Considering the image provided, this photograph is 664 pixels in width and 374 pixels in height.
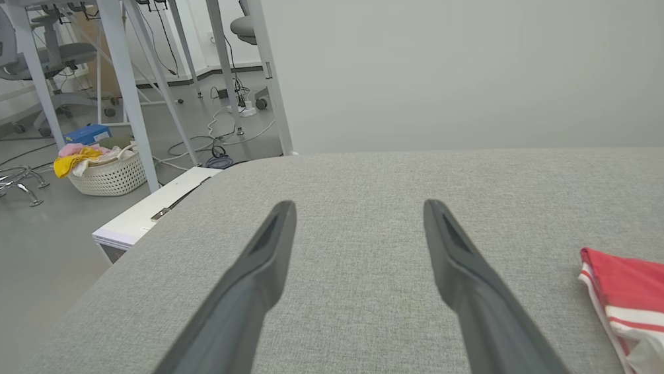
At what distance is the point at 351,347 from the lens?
0.715 ft

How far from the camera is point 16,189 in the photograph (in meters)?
1.62

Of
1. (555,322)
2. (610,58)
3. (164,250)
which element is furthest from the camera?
(610,58)

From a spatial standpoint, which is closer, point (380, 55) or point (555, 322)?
point (555, 322)

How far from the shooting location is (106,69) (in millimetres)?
2204

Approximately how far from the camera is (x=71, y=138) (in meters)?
1.39

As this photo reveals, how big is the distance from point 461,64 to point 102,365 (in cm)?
66.3

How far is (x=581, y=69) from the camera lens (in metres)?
0.55

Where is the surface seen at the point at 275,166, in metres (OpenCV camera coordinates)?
(-0.086, -0.032, 0.496)

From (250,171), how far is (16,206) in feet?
5.27

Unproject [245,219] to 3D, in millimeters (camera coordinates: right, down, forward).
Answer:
(-98, 37, 368)

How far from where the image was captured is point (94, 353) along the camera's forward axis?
0.25 m

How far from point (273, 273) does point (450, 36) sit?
623mm

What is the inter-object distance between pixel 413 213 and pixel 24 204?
1.85 m

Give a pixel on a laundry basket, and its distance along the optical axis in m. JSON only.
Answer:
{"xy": [105, 166], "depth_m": 1.202}

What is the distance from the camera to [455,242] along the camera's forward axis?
0.08 meters

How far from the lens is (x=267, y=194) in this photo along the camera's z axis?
411 mm

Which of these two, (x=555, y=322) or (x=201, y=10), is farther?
(x=201, y=10)
